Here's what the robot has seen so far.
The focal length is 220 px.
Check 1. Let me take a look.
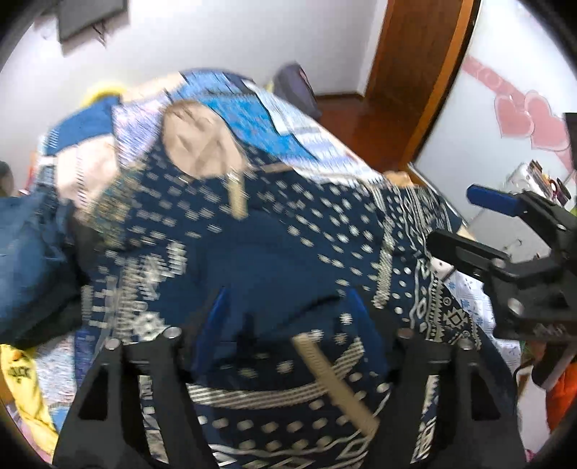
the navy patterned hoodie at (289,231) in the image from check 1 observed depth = 26.1cm
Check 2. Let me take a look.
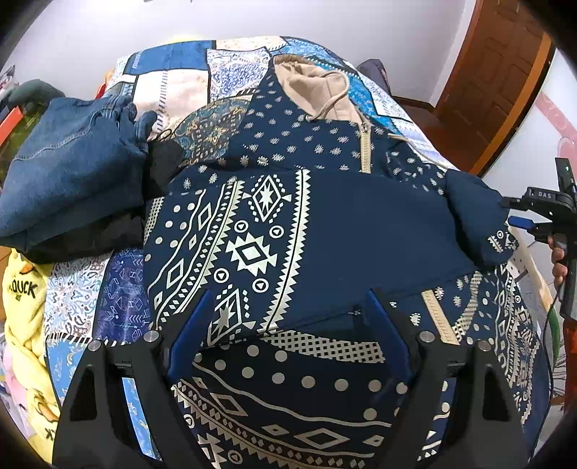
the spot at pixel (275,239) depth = 17.5cm
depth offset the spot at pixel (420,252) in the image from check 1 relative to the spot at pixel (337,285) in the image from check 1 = 4.4cm
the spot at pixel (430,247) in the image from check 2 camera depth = 18.6cm
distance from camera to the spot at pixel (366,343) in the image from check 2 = 12.1cm
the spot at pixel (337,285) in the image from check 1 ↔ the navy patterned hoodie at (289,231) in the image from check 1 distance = 8.5cm
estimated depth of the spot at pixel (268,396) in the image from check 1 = 13.7cm
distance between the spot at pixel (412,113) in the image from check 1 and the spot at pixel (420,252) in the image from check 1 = 176.0cm
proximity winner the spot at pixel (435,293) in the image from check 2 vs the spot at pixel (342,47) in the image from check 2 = the spot at pixel (435,293) in the image from check 2
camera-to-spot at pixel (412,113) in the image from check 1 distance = 143.6cm
